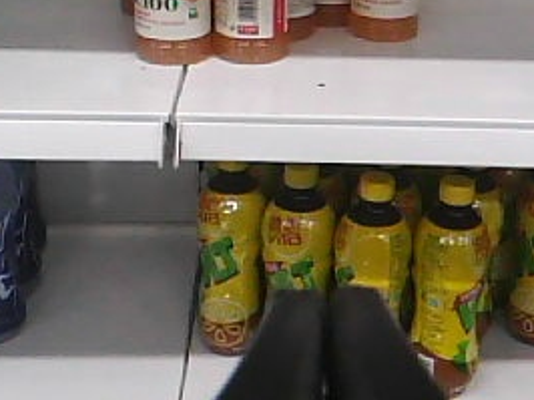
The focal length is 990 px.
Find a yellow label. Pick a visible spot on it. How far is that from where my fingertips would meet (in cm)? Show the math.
Where the fingertips would meet: at (321, 362), depth ≈ 12.0 cm
Yellow label: at (372, 254), depth ≈ 85.2 cm
Forward = object depth - fingertip depth = 85.2 - 12.0 = 73.2 cm
Right of the fingertips ≈ 4.4 cm
Down from the fingertips ≈ 9.0 cm
Distance = √(forward² + right² + down²) = √(73.2² + 4.4² + 9.0²) = 73.9 cm
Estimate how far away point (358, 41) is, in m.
0.89
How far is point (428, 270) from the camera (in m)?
0.86
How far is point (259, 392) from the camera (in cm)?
9.0
